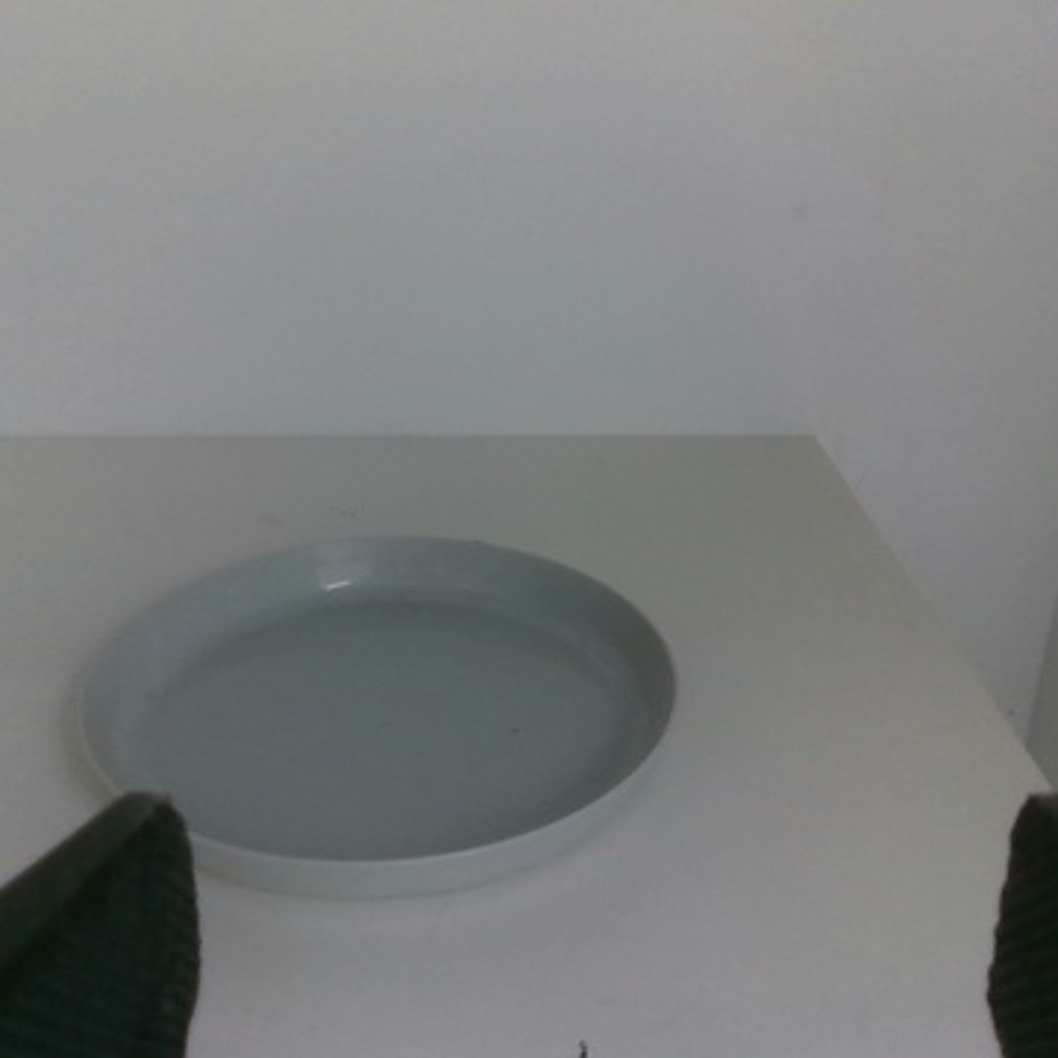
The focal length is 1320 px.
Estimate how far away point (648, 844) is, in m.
0.378
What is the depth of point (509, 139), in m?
0.583
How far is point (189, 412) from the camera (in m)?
0.635
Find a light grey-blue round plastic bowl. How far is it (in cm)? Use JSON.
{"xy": [380, 700], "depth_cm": 43.9}
